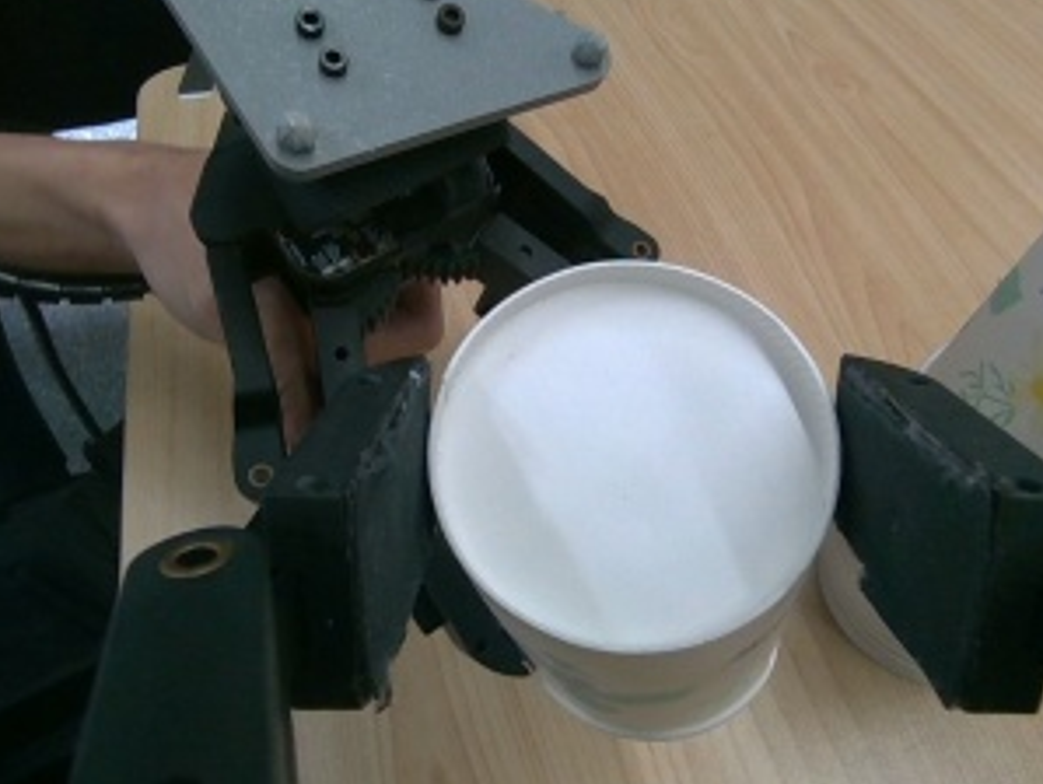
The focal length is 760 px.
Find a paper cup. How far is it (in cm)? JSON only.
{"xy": [635, 449], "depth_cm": 9.1}
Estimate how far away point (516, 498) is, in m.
0.088
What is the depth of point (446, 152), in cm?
15.8
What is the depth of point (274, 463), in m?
0.152
